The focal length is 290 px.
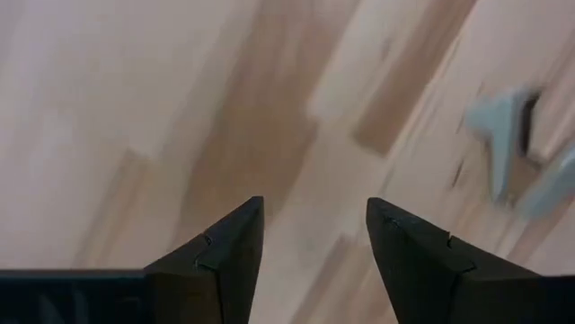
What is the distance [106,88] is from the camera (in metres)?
0.12

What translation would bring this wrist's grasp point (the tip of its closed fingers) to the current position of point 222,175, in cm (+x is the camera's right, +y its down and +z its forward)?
(-4.0, -1.5, 1.8)

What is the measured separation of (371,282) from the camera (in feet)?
0.48

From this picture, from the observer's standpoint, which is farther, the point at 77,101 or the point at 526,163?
the point at 526,163

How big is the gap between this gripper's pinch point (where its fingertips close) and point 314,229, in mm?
31

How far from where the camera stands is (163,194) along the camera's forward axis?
0.12 m

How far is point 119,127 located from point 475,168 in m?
0.17

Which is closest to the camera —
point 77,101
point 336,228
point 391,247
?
point 391,247

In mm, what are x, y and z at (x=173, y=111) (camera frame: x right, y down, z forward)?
(-48, -23, 120)

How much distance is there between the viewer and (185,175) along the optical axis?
0.12 m

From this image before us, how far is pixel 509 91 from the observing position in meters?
0.14

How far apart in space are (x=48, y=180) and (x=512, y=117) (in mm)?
214

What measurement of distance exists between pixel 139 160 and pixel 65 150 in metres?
0.03

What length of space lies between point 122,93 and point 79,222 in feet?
0.19

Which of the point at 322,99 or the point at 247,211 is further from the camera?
the point at 322,99

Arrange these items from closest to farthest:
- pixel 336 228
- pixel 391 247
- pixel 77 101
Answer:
pixel 391 247, pixel 77 101, pixel 336 228

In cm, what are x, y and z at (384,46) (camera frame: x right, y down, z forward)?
(4.2, -5.3, 12.9)

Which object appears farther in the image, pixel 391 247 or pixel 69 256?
pixel 69 256

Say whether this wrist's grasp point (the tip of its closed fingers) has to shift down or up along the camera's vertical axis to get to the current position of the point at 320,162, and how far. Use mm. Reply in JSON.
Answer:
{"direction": "up", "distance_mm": 21}

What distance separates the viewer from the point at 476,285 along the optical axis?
52 mm

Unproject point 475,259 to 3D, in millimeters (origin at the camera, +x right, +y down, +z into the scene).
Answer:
(40, 20, 62)

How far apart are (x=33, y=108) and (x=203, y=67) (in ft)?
0.22

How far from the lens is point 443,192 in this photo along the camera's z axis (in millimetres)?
145

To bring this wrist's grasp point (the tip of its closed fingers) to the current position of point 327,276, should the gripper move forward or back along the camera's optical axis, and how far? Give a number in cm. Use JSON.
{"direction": "forward", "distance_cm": 3.4}

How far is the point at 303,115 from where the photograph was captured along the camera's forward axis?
0.13 meters

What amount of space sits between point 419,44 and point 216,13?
0.09m

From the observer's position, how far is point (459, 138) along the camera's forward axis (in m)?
0.14
